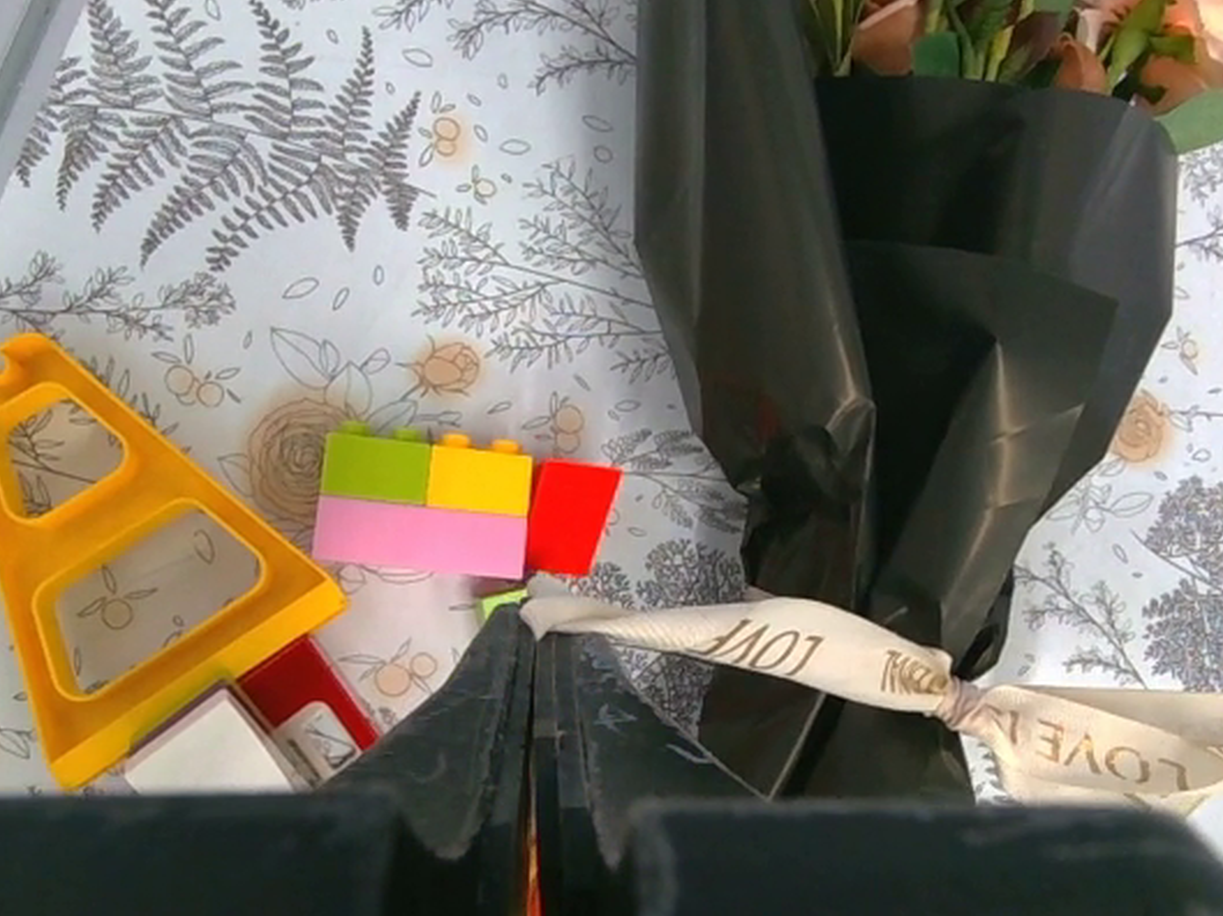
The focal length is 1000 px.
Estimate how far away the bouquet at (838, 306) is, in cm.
29.6
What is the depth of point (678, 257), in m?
0.291
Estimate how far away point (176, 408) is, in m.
0.321
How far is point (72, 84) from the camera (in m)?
0.320
